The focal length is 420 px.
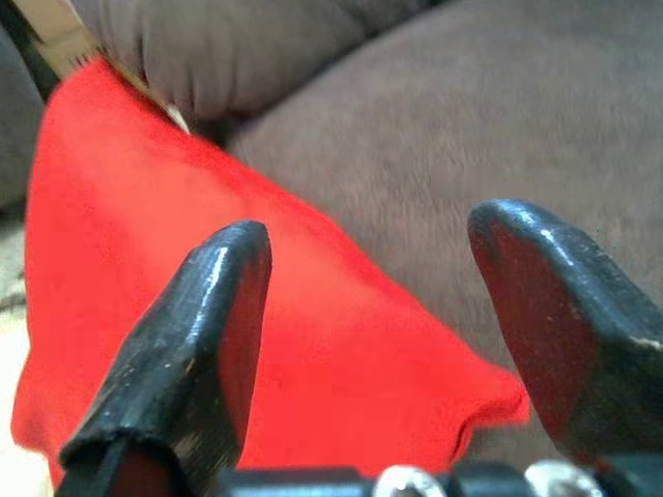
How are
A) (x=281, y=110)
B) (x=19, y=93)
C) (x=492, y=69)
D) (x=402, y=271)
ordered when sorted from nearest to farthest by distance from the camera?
(x=402, y=271) → (x=492, y=69) → (x=281, y=110) → (x=19, y=93)

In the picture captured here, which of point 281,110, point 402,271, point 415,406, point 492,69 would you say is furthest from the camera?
point 281,110

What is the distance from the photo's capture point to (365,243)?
0.747 ft

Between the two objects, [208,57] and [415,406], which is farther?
[208,57]

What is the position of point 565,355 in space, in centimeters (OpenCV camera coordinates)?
(3.8, 1.8, 6.7)

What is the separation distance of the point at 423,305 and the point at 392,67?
0.590 ft

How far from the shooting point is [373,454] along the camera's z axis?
0.155 meters

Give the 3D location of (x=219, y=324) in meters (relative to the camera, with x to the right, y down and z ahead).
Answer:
(-0.016, 0.012, 0.063)

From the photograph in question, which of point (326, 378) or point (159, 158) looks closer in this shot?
point (326, 378)

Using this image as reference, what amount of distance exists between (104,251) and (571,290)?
0.240 m

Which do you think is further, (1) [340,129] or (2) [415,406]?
(1) [340,129]

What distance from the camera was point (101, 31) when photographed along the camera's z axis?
0.271 metres

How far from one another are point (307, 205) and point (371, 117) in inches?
2.86

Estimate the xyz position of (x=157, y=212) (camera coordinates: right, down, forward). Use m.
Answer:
(-0.095, -0.016, 0.235)

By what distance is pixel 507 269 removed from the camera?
0.283ft

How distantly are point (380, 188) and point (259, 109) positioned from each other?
12.9cm

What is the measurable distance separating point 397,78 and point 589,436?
10.37 inches

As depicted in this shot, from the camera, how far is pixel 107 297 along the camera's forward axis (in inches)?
9.11

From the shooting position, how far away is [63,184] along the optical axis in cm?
27.7

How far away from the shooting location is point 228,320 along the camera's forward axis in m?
0.065

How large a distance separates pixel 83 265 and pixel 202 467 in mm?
227

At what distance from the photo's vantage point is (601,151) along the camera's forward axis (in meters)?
0.207

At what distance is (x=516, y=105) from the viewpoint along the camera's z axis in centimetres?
24.0
